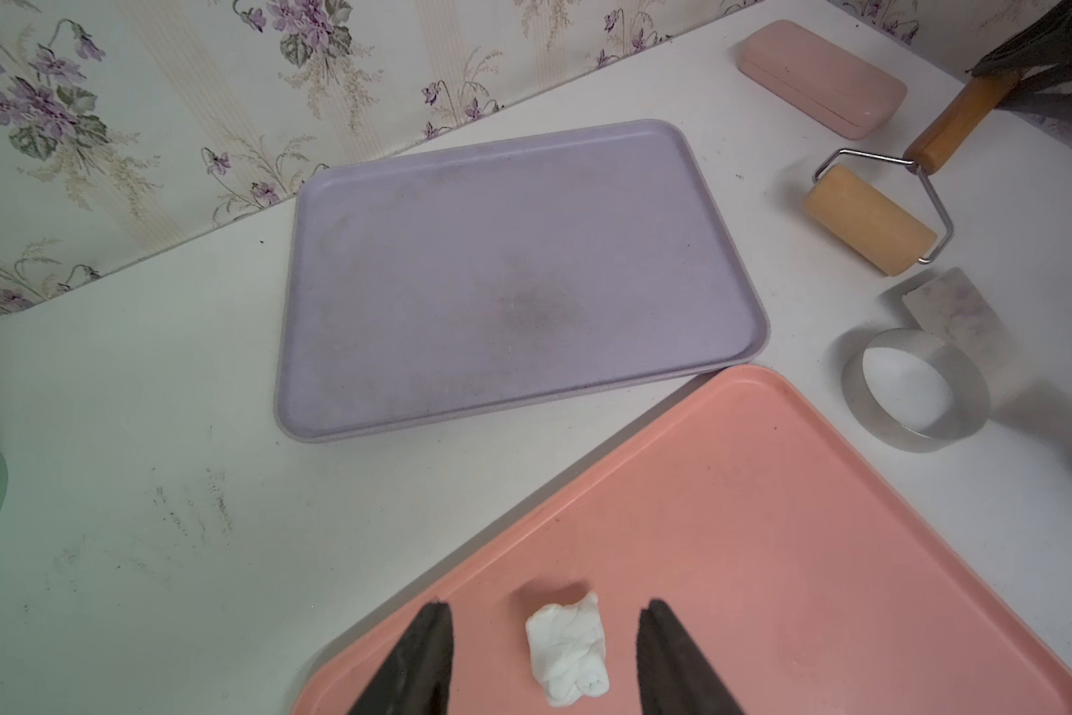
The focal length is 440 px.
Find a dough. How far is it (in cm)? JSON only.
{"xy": [567, 648], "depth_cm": 23.8}
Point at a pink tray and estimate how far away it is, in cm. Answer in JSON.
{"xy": [811, 528], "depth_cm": 28.9}
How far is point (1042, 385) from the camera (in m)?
0.328
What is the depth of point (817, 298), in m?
0.367
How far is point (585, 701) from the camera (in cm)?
25.4
